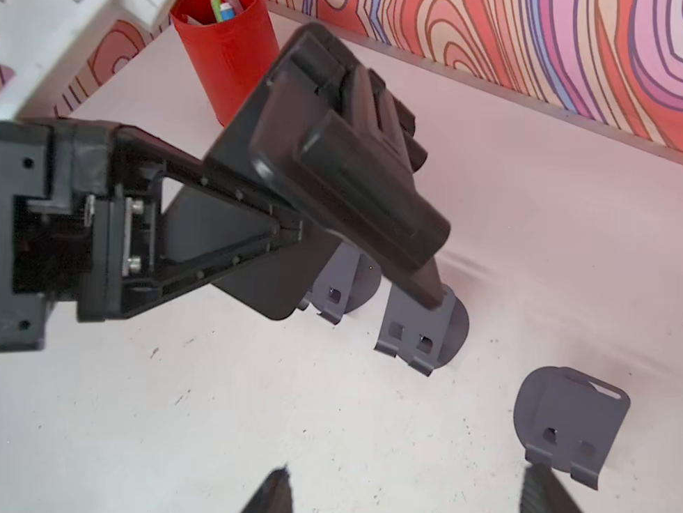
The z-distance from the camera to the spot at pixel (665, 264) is 46.0 cm.
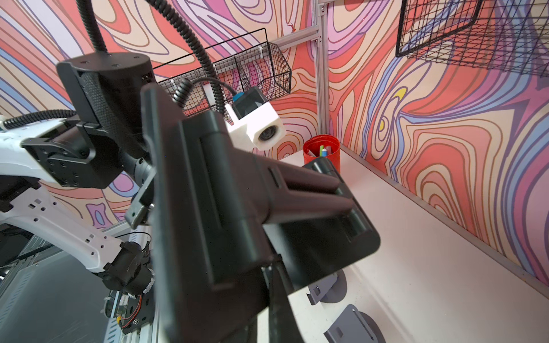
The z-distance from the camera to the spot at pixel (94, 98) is 16.3 cm.
